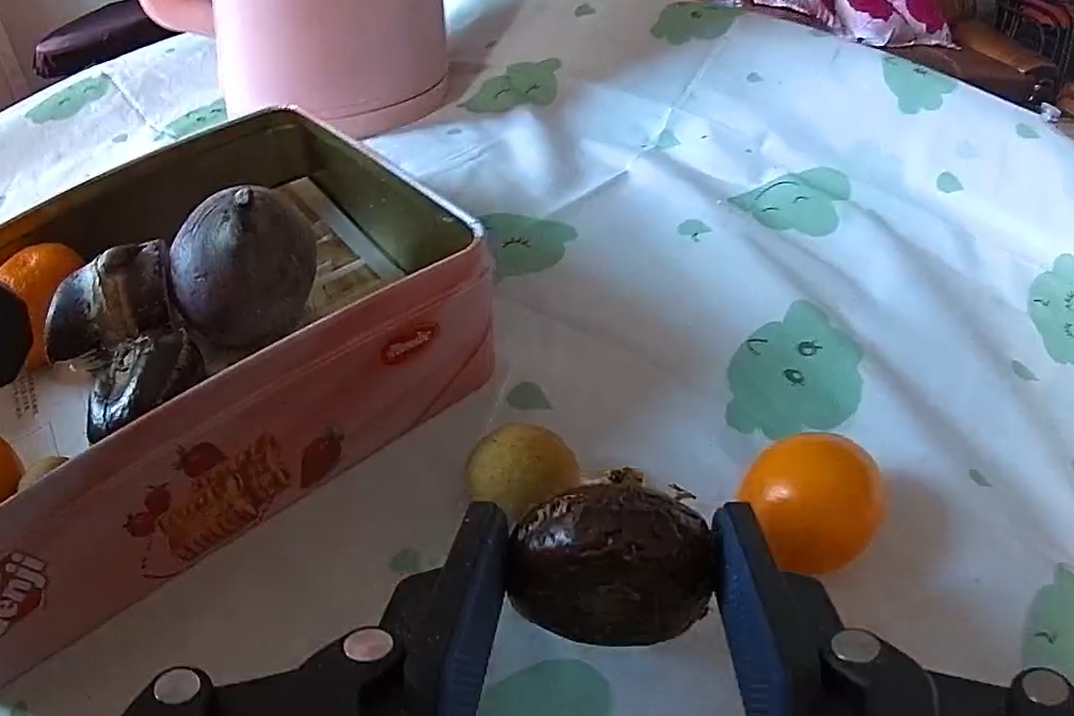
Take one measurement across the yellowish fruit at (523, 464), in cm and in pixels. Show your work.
Actual span ≈ 2.7 cm
Opposite edges: (467, 498), (563, 441)
Span in the image = √((563 - 467)² + (498 - 441)²) = 112 px
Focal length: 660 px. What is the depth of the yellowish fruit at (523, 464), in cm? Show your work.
Depth = focal length · actual span / span in the image = 660 · 2.7 / 112 = 15.9 cm
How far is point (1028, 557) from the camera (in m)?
0.156
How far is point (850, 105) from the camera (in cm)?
31.0
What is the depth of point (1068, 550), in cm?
15.9
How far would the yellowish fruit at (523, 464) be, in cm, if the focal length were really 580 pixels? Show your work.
Depth = focal length · actual span / span in the image = 580 · 2.7 / 112 = 14.0 cm
